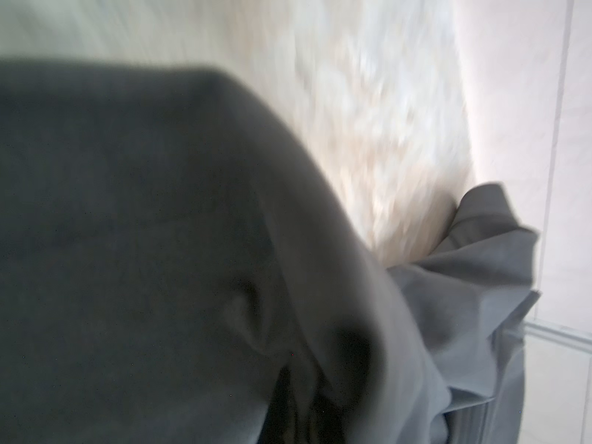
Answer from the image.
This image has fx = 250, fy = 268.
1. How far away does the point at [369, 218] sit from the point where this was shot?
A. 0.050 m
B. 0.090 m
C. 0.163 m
C. 0.163 m
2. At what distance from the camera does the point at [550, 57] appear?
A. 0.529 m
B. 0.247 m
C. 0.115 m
B. 0.247 m
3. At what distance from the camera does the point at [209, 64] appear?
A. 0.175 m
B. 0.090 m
B. 0.090 m
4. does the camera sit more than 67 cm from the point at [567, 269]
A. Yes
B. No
B. No
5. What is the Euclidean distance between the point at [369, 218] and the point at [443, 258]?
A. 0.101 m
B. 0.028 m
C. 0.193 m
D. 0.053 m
A. 0.101 m
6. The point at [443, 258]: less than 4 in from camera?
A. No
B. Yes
A. No
